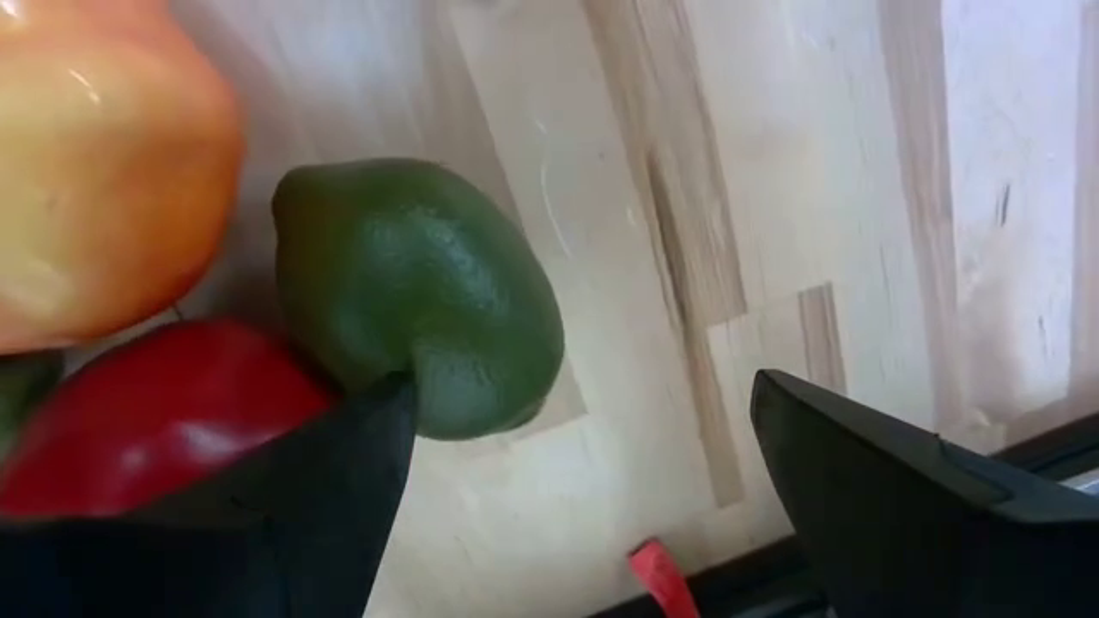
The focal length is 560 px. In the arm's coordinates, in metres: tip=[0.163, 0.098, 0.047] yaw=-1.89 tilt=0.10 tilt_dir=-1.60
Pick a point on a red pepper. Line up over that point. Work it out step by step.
Red pepper: at (196, 392)
Where the gripper would land: (563, 302)
Gap right in the image ~ -0.078 m
Gap up in the image ~ 0.001 m
Image right, in the arm's axes = (cos(yaw), sin(yaw)) = (cos(-1.89), sin(-1.89)) = (-0.314, -0.949)
Image up, in the arm's axes = (-sin(yaw), cos(yaw)) = (0.949, -0.314)
Move = gap right * image right + gap up * image up = -0.078 * (-0.314, -0.949) + 0.001 * (0.949, -0.314) = (0.025, 0.074) m
New position = tip + move = (0.163, 0.098) + (0.025, 0.074) = (0.188, 0.172) m
Distance to move = sqrt(0.025**2 + 0.074**2) = 0.078 m
Lined up already (within 0.02 m)? 0.078 >= 0.02, so no
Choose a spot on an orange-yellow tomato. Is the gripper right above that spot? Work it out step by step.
Orange-yellow tomato: at (121, 117)
Where the gripper would land: (563, 302)
Gap right in the image ~ -0.081 m
Gap up in the image ~ 0.052 m
Image right, in the arm's axes = (cos(yaw), sin(yaw)) = (cos(-1.89), sin(-1.89)) = (-0.314, -0.949)
Image up, in the arm's axes = (-sin(yaw), cos(yaw)) = (0.949, -0.314)
Move = gap right * image right + gap up * image up = -0.081 * (-0.314, -0.949) + 0.052 * (0.949, -0.314) = (0.075, 0.061) m
New position = tip + move = (0.163, 0.098) + (0.075, 0.061) = (0.238, 0.159) m
Distance to move = sqrt(0.075**2 + 0.061**2) = 0.097 m
Lined up (within 0.02 m)? 0.097 >= 0.02, so no
